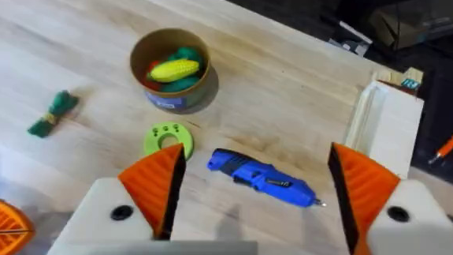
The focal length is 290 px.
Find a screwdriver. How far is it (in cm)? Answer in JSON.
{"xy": [254, 174], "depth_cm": 51.8}
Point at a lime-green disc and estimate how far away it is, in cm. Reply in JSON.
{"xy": [166, 129], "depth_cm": 55.6}
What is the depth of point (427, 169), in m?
0.56
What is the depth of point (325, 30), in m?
1.79
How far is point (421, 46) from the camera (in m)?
1.79
